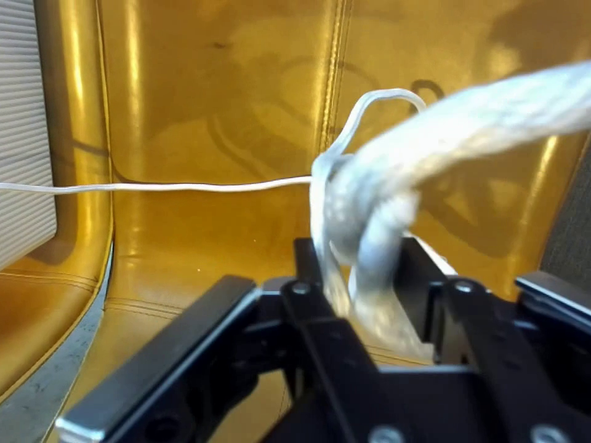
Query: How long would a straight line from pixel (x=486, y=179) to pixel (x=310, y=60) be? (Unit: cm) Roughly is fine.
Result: ~19 centimetres
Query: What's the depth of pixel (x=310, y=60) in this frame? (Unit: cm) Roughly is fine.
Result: ~40 centimetres
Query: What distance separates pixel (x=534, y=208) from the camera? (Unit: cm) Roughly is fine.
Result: ~42 centimetres
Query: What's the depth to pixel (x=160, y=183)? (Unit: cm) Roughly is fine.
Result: ~46 centimetres
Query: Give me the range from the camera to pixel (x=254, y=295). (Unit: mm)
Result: ~126 millimetres
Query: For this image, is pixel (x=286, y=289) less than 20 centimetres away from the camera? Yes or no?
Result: yes
